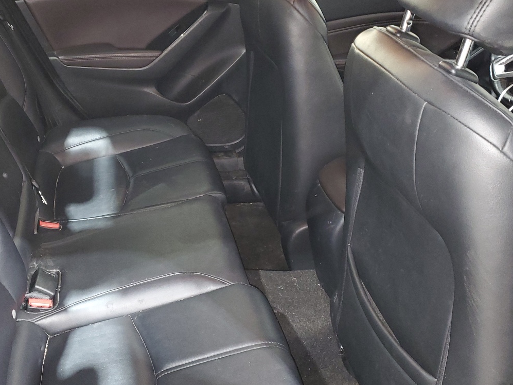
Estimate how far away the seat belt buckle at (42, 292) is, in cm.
128.0
